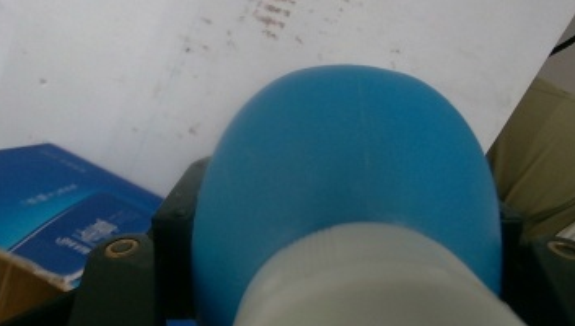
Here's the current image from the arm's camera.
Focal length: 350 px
The box seen at <62, 206> and the bottle seen at <347, 173> are 26.7 centimetres apart.
The range from the camera to the box seen at <62, 206> is 26.3 centimetres.
The distance between the lens and the surface at <31, 175> is 28.4 centimetres.
The distance from the camera to the bottle seen at <347, 173> comes out to 7.0 centimetres.
